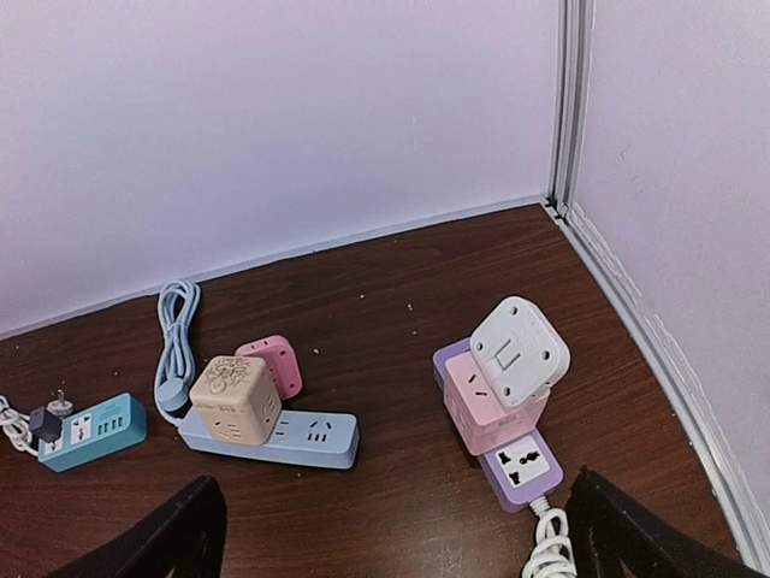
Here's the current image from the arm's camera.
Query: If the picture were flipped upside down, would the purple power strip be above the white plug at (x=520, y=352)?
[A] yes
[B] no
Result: A
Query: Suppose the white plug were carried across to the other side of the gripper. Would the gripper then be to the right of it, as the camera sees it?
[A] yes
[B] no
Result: A
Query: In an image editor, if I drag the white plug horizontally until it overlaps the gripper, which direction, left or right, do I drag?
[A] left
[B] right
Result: A
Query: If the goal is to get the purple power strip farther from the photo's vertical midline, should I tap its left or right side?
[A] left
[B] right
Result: A
